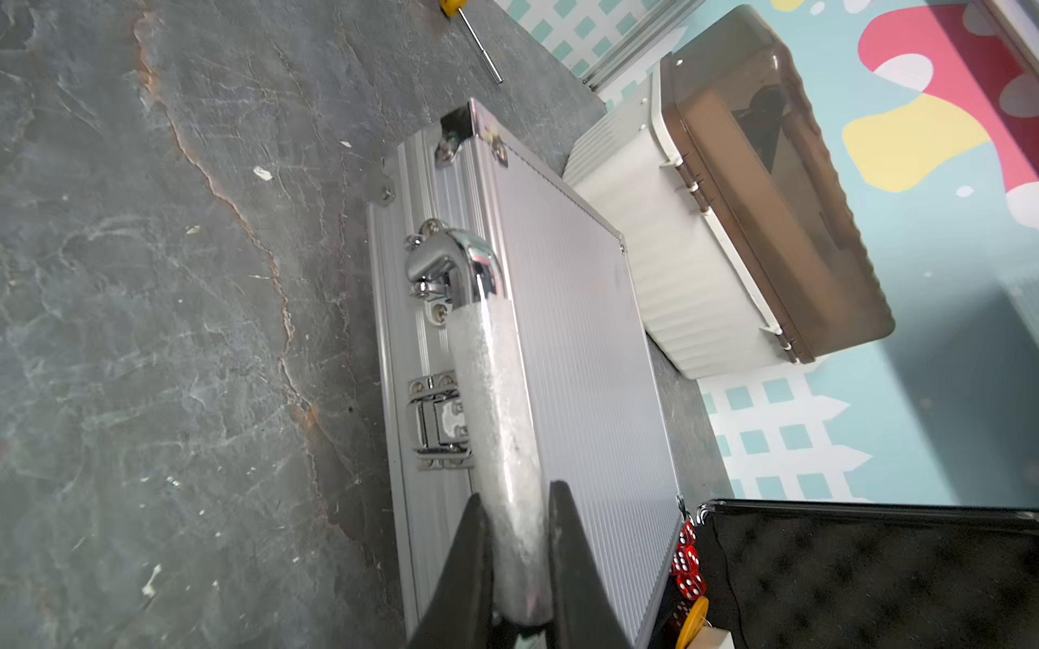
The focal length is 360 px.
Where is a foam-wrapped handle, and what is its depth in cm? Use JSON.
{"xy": [481, 323], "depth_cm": 8.9}
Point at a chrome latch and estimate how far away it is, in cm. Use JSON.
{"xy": [441, 449], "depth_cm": 11.5}
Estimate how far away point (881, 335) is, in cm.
37.2
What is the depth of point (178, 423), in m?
0.14
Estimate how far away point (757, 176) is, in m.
0.30
